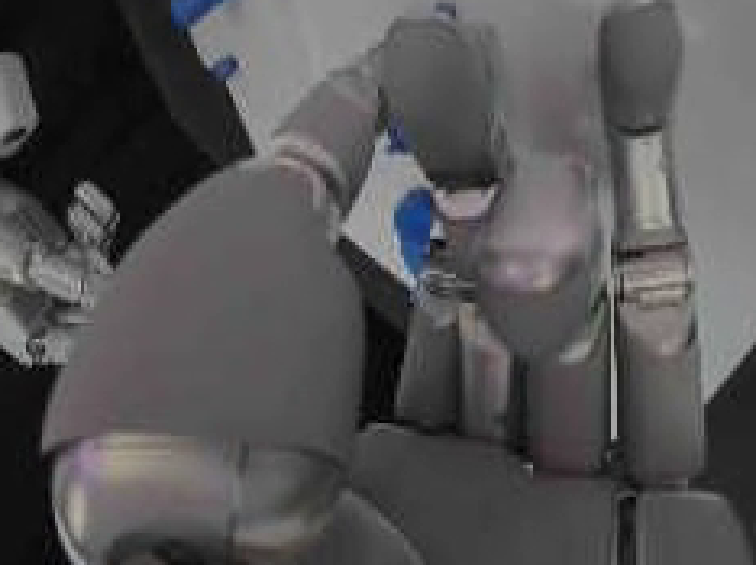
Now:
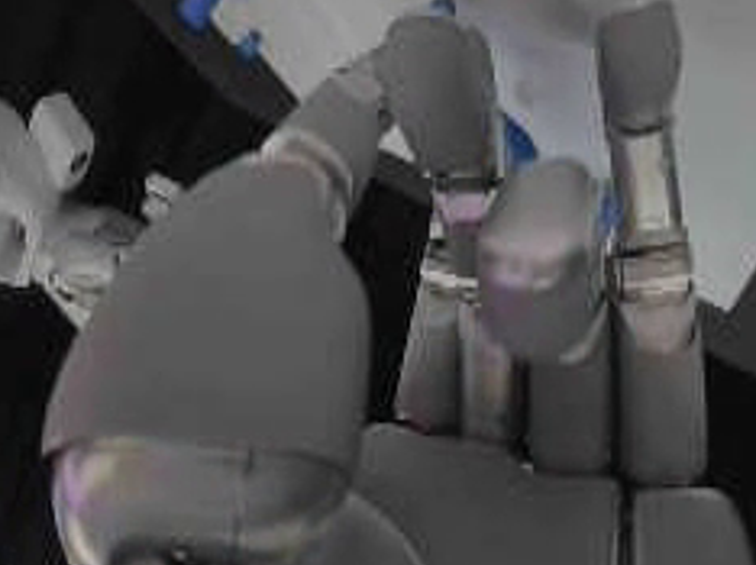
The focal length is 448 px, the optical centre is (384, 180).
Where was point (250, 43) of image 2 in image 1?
[223, 69]
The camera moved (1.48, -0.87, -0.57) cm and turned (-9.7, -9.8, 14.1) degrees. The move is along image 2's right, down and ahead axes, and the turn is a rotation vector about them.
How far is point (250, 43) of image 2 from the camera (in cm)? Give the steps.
Match in image 1: (223, 69)
Lens distortion: too large to triangulate
Depth by eye: about 28.2 cm
